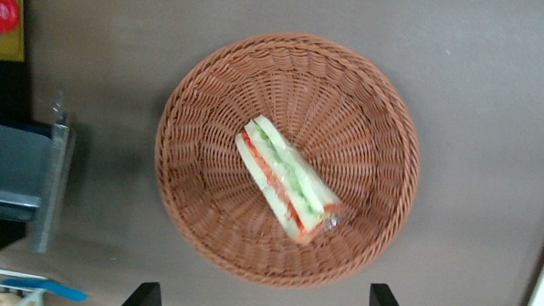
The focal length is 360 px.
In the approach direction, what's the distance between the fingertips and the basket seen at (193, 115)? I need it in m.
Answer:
Roughly 0.257 metres.
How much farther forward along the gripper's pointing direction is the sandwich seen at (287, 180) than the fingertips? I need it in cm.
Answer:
I'd say 19.8 centimetres.
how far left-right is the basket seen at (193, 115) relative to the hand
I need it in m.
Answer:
About 0.102 metres left, I think.
